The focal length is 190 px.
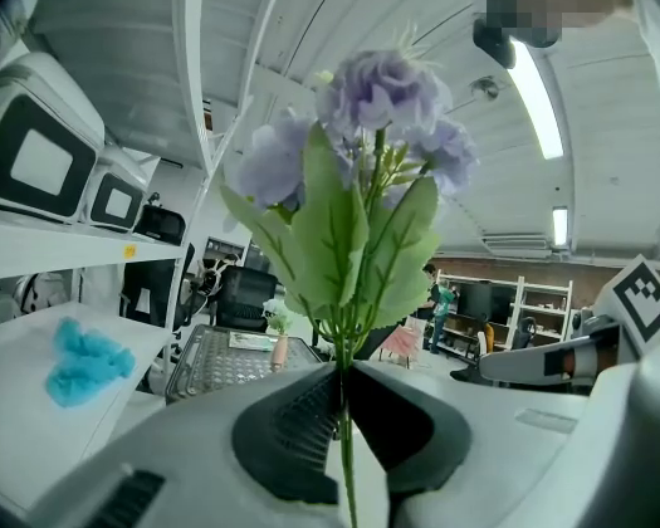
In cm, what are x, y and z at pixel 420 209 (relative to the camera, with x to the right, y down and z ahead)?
(4.9, -3.0, 9.5)

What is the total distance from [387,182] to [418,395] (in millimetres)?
101

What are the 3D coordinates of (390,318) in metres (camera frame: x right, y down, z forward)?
(0.035, 0.031, 0.103)

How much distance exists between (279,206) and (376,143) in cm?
6.2

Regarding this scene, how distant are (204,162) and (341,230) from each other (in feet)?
3.113

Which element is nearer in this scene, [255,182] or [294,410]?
[294,410]

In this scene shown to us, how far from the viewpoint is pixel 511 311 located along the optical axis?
2830 mm

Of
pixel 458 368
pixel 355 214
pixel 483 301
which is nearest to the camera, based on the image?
pixel 355 214

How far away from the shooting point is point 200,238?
12.550 ft

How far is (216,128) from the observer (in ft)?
7.070

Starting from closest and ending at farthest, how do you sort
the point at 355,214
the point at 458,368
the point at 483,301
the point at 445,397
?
the point at 445,397, the point at 355,214, the point at 458,368, the point at 483,301

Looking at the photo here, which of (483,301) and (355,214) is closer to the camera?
(355,214)

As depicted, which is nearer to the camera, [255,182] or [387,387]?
[387,387]

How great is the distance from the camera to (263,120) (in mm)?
2245

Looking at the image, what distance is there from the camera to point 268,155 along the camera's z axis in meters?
0.100

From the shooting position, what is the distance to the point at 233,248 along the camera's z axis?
13.952 ft

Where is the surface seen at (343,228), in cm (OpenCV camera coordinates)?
(0.6, -1.7, 8.9)

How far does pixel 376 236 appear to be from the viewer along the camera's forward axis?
0.094 m

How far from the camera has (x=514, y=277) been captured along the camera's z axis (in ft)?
10.454

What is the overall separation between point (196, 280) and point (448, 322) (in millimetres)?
4975

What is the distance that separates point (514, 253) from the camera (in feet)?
10.916

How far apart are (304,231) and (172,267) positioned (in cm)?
139.4

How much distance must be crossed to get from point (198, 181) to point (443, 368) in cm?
640.0
